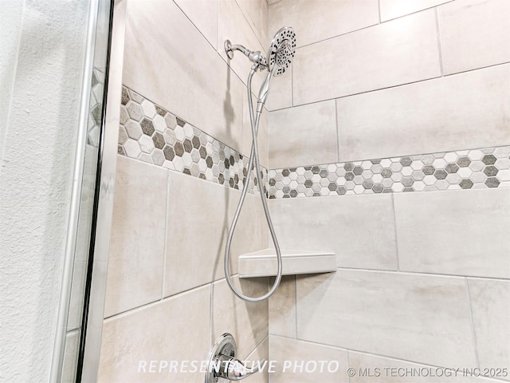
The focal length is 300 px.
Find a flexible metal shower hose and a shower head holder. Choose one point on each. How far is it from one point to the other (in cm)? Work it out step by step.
Flexible metal shower hose: pixel (242, 199), depth ≈ 93.0 cm
Shower head holder: pixel (246, 53), depth ≈ 100.0 cm
Gap in the image plane ≈ 48.4 cm
Depth gap = 100.0 - 93.0 = 7.0 cm
Distance = √(gap in the image plane² + depth gap²) = √(48.4² + 7.0²) = 48.9 cm
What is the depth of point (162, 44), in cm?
73.8
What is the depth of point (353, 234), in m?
1.162
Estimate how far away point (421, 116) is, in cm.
111.4
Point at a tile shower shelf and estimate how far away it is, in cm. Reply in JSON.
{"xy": [288, 262], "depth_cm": 108.1}
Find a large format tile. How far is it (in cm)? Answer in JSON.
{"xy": [389, 315], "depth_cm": 108.2}
